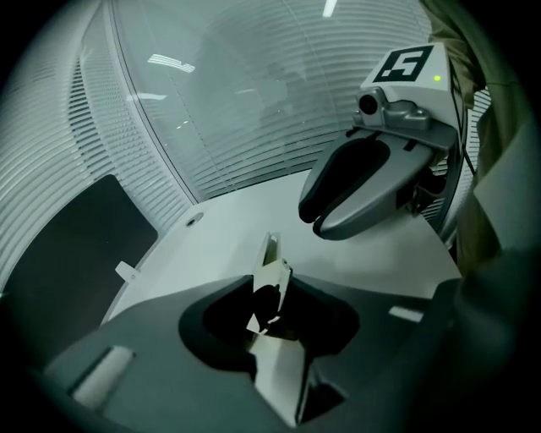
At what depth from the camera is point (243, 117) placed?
29.0cm

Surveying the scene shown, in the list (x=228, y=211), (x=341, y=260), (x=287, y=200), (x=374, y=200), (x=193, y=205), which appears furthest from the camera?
(x=193, y=205)

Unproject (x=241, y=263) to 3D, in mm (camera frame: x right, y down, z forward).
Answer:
(-44, 71, 186)

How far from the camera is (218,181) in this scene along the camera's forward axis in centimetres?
42.6

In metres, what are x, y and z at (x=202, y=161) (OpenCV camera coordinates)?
(-0.228, -0.189, 0.383)

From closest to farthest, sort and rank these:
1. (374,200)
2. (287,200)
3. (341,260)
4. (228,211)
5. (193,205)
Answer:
(374,200)
(341,260)
(287,200)
(228,211)
(193,205)

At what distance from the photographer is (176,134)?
1.065 feet

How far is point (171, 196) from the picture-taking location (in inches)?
15.78

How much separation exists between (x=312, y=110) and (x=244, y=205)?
0.976 ft

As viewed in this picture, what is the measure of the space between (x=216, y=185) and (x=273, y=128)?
0.897 ft

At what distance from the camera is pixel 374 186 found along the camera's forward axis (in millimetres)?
67

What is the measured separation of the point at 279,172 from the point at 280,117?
0.520 feet

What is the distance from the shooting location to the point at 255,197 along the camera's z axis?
316 millimetres

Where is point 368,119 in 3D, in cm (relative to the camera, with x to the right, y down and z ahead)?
(9.5, -9.3, 8.6)

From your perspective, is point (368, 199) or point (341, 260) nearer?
point (368, 199)

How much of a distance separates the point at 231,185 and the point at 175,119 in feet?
0.965

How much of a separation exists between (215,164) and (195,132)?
0.121 m

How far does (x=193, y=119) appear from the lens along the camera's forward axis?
0.966 ft

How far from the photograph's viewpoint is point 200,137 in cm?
33.1

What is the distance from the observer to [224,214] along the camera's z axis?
0.314 meters

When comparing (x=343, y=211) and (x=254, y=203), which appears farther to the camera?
(x=254, y=203)

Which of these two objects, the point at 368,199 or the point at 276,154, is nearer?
the point at 368,199

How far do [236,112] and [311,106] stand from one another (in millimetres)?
196
